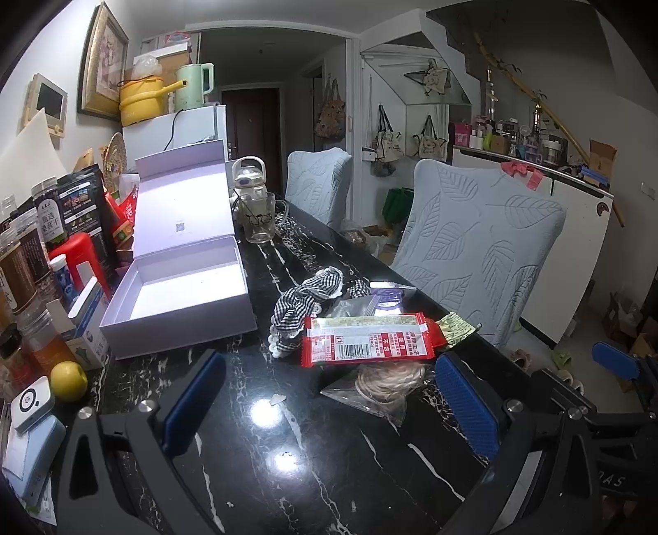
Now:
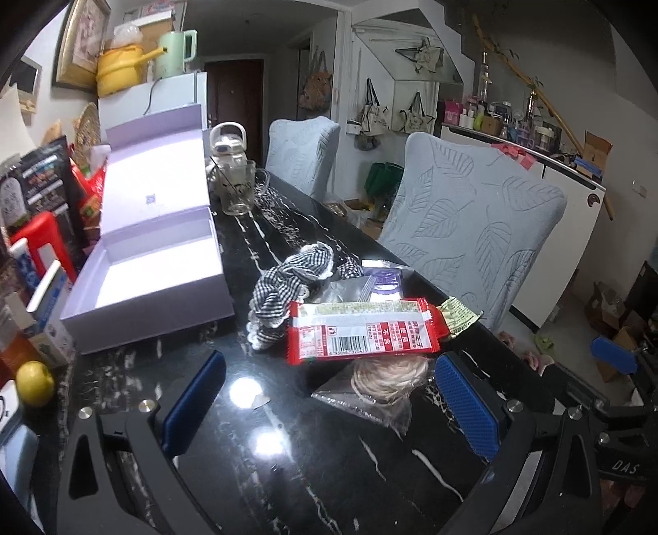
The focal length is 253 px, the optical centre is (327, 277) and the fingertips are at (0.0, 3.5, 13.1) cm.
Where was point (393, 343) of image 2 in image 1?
[392, 350]
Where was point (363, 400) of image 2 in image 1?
[364, 397]
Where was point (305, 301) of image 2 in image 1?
[318, 316]
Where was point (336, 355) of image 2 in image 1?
[342, 359]
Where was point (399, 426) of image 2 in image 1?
[395, 419]
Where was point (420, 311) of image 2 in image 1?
[418, 324]
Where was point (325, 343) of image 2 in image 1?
[333, 350]
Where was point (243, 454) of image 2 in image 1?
[259, 442]
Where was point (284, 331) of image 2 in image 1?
[300, 342]
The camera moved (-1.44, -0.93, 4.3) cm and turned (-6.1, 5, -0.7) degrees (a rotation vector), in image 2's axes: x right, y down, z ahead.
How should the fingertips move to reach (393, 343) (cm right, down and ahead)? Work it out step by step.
In image 1: (392, 350)
Lens distortion: small
Corrected for the turn = (392, 350) rotated by (6.1, -5, 0.7) degrees = (367, 321)
Shift in x = 367 − 393 = -26 px
Pixels from centre = 367 − 327 = 40 px
Depth = (focal length × move right − pixels from centre × move ahead) / shift = (253 × (-1.44) − 40 × 4.3) / (-26) = (-364.32 − 172) / (-26) = -536.32 / (-26) = 20.6 cm
Right of the camera ≈ 5.7 cm
Down from the camera ≈ 5.6 cm
From the fingertips = (right, down, depth) − fingertips = (5.7, 5.6, 20.6) − (0.0, 3.5, 13.1) = (5.7, 2.1, 7.5) cm
Between the fingers? no
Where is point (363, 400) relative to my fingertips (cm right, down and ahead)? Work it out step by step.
In image 1: (364, 397)
Lens distortion: small
Corrected for the turn = (364, 397) rotated by (6.1, -5, 0.7) degrees = (339, 365)
Shift in y = 365 − 400 = -35 px
Pixels from centre = 365 − 277 = 88 px
Depth = (focal length × move down − pixels from centre × move ahead) / shift = (253 × (-0.93) − 88 × 4.3) / (-35) = (-235.29 − 378.4) / (-35) = -613.69 / (-35) = 17.5 cm
Right of the camera ≈ 2.8 cm
Down from the camera ≈ 9.3 cm
From the fingertips = (right, down, depth) − fingertips = (2.8, 9.3, 17.5) − (0.0, 3.5, 13.1) = (2.8, 5.8, 4.4) cm
Between the fingers? no
